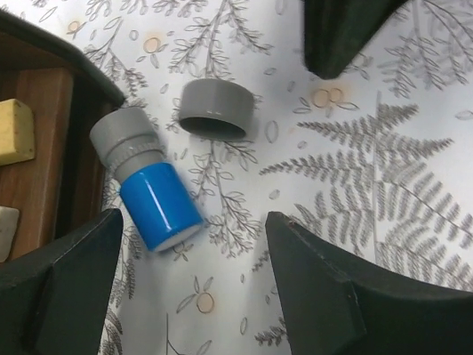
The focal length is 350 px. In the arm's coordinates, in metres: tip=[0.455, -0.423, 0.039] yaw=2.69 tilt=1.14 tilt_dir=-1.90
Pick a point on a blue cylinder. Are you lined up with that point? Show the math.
Blue cylinder: at (161, 207)
Going straight down, the gripper lands at: (193, 218)
Offset right in the picture ≈ -0.010 m
Offset up in the picture ≈ 0.003 m
Picture right, in the arm's axes = (cos(yaw), sin(yaw)) = (cos(2.69), sin(2.69)) = (-0.900, 0.436)
Picture up, in the arm's axes = (-sin(yaw), cos(yaw)) = (-0.436, -0.900)
Move = offset right · picture right + offset up · picture up = -0.010 · (-0.900, 0.436) + 0.003 · (-0.436, -0.900) = (0.008, -0.007) m
New position = tip + move = (0.455, -0.423) + (0.008, -0.007) = (0.463, -0.430) m
Length of the move = √(0.008² + (-0.007)²) = 0.011 m
Lined up (within 0.02 m)? 0.011 < 0.02, so yes
